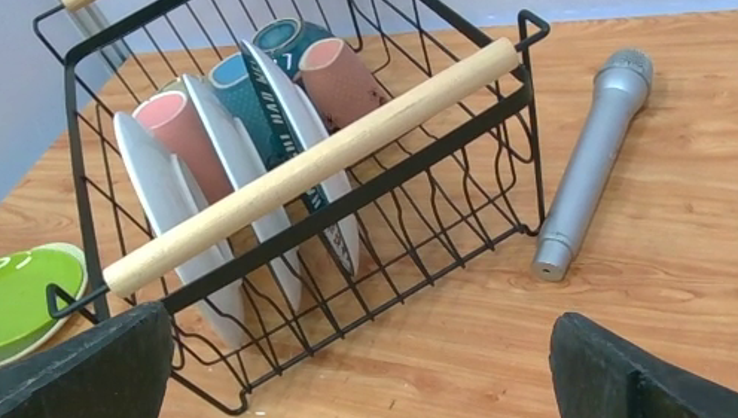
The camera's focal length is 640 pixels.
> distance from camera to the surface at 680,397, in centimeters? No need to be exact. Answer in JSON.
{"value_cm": 9}
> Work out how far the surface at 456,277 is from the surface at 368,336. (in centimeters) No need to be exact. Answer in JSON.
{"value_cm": 8}
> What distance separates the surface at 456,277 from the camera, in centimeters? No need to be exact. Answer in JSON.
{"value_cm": 51}
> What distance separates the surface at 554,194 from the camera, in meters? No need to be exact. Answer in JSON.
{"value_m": 0.53}
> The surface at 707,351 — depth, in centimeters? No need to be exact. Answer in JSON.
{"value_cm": 40}
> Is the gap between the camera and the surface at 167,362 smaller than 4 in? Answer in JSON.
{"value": false}
